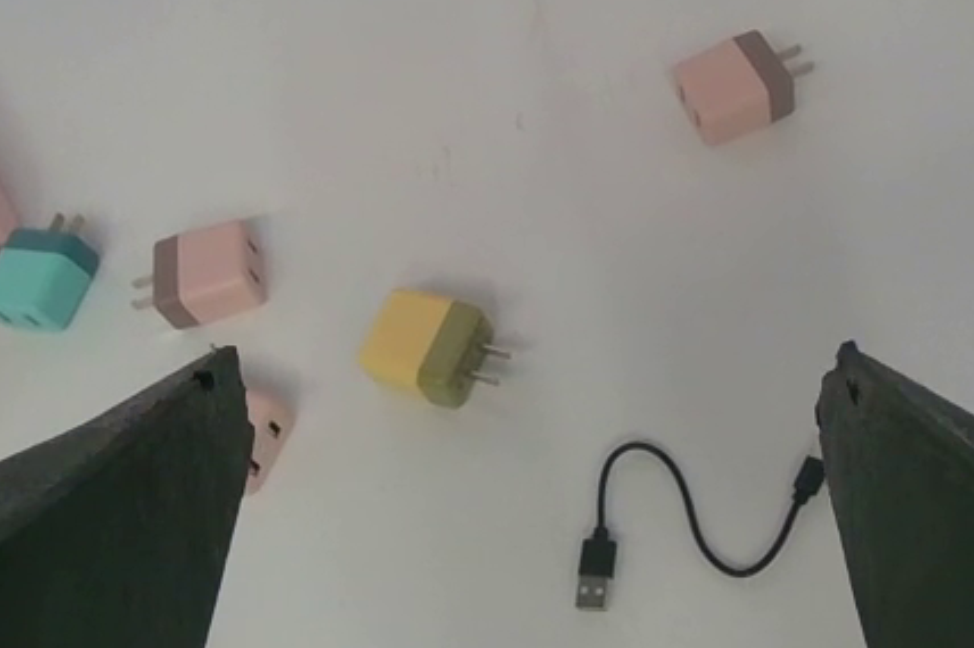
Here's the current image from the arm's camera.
Prompt: If the mint-green USB plug near <37, 278> were shoved to the left across the picture, would it head toward the middle or the edge?
Response: The edge.

Prompt: Which way in the image should the mint-green USB plug near <37, 278> be dragged so it ends up nearer the yellow plug near <426, 346>, left or right?
Response: Right.

